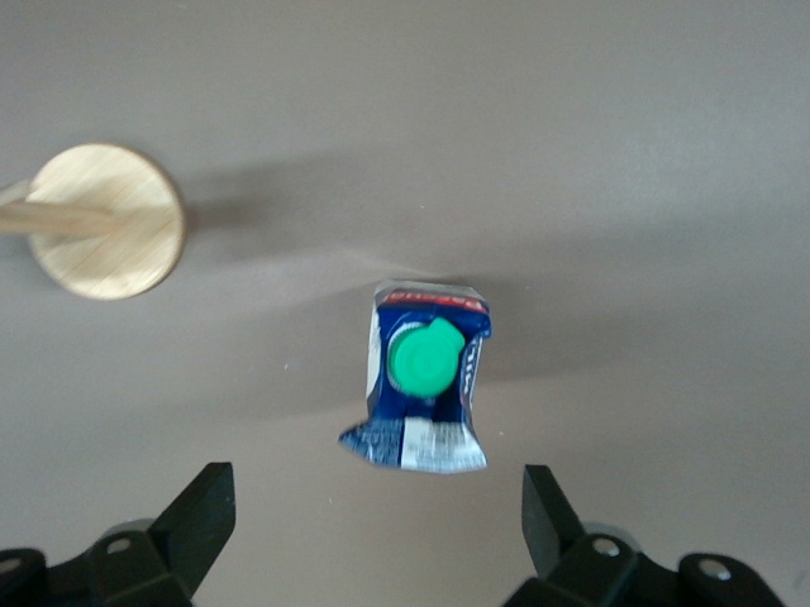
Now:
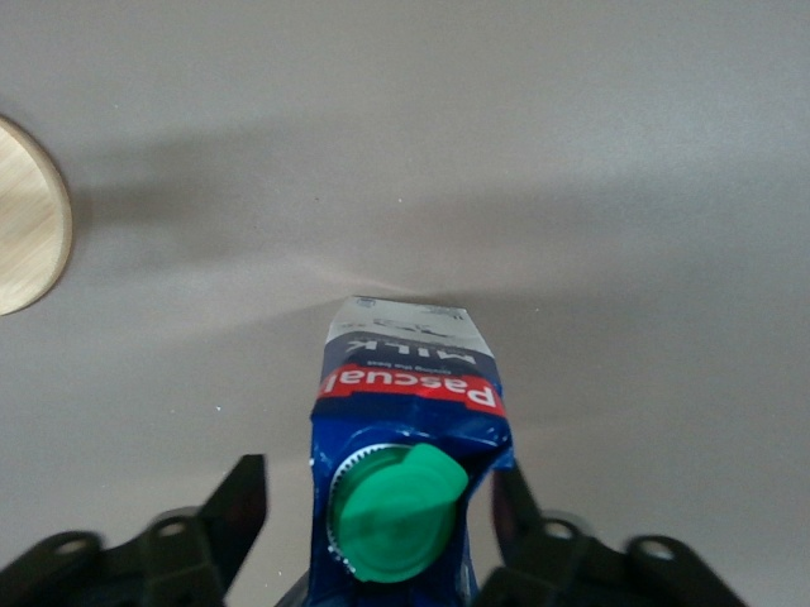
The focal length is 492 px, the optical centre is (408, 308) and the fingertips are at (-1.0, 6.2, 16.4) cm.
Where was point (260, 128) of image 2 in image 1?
[319, 157]
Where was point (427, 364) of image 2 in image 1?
[442, 294]
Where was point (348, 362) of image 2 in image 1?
[395, 290]
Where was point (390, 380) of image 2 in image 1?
[420, 296]
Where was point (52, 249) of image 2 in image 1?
[172, 245]
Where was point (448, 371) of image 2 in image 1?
[455, 296]
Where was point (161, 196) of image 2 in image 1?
[248, 207]
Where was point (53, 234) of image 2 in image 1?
[173, 234]
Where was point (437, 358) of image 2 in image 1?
[448, 293]
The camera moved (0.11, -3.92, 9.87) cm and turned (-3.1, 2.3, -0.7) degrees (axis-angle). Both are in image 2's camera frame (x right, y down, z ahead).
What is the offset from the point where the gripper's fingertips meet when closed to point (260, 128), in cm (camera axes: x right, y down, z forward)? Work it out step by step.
Match in image 1: (319, 157)
Lens distortion: small
With the camera's turn undone = (319, 157) rotated by (3.1, -2.3, 0.7) degrees = (299, 125)
Disparity in x = 299 - 260 = 39 px
Pixels from centre = 299 - 408 = -109 px
Depth = (focal length × move right - pixels from centre × move ahead) / disparity = (492 × 0.11 - (-109) × 9.87) / 39 = (54.12 - (-1075.83)) / 39 = 1129.95 / 39 = 29.0 cm
Right of the camera = (x - centre x) × depth / focal length = (260 - 408) × 29.0 / 492 = -8.7 cm
Down from the camera = (y - centre y) × depth / focal length = (128 - 308) × 29.0 / 492 = -10.6 cm
From the fingertips = (right, down, depth) - fingertips = (-8.7, -10.6, 29.0) - (-1.0, 6.2, 16.4) = (-7.7, -16.8, 12.6) cm
Between the fingers? no
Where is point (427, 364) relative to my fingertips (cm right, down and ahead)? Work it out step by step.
Match in image 1: (442, 294)
Lens distortion: small
With the camera's turn undone = (442, 294) rotated by (3.1, -2.3, 0.7) degrees = (423, 268)
Disparity in y = 268 - 364 = -96 px
Pixels from centre = 268 - 308 = -40 px
Depth = (focal length × move down - pixels from centre × move ahead) / disparity = (492 × (-3.92) - (-40) × 9.87) / (-96) = (-1928.64 - (-394.8)) / (-96) = -1533.84 / (-96) = 16.0 cm
Right of the camera = (x - centre x) × depth / focal length = (427 - 408) × 16.0 / 492 = 0.6 cm
Down from the camera = (y - centre y) × depth / focal length = (364 - 308) × 16.0 / 492 = 1.8 cm
From the fingertips = (right, down, depth) - fingertips = (0.6, 1.8, 16.0) - (-1.0, 6.2, 16.4) = (1.6, -4.4, -0.4) cm
Between the fingers? no
